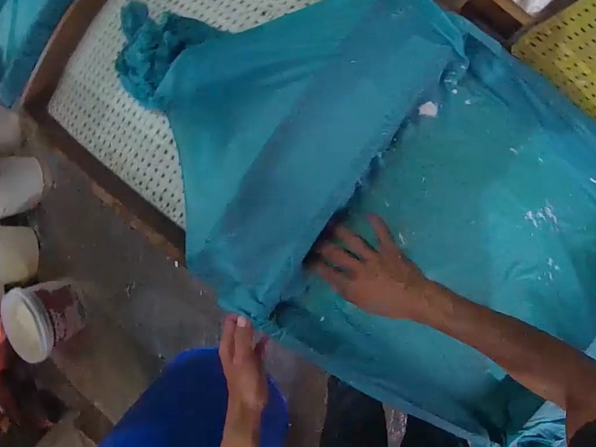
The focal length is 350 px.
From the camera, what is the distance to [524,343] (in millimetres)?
339

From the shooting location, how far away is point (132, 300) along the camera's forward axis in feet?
4.44

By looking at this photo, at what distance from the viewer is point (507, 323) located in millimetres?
364

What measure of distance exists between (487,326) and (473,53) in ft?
1.25

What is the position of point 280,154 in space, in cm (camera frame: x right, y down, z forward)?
(-2.2, -8.5, 43.3)

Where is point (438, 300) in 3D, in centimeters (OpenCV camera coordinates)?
(17.7, 9.8, 41.7)

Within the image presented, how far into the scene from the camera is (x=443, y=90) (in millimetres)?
452

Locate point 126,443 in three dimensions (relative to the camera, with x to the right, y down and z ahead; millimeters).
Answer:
(-487, 556, 718)

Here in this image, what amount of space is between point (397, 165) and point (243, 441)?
447 mm

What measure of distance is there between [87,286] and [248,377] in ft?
4.19

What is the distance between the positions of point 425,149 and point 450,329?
262 mm

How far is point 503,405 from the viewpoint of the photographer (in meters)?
0.51

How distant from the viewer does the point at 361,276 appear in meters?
0.47

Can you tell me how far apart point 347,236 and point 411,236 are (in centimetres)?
10.1

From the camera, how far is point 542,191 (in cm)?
46.2

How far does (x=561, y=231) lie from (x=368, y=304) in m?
0.35

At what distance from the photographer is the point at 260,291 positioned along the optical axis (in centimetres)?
46.6

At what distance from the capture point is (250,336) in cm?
46.2
